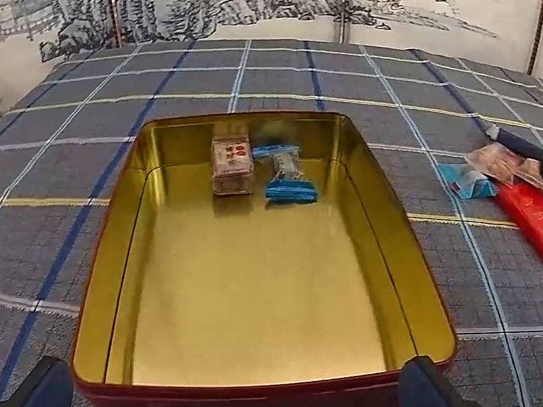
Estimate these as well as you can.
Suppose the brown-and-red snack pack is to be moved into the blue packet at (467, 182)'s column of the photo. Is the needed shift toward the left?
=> no
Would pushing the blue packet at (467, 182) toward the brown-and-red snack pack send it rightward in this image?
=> no
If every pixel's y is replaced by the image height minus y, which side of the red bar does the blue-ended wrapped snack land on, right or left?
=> left
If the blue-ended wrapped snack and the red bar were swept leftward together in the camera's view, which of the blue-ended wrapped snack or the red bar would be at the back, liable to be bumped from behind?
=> the red bar
